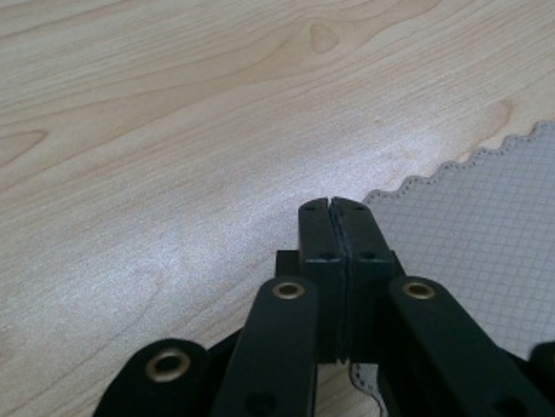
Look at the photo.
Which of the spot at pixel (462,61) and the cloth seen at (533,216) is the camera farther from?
the spot at pixel (462,61)
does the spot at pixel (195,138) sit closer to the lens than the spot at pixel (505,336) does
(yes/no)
no
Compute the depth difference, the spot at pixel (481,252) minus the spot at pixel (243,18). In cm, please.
approx. -3.8 cm
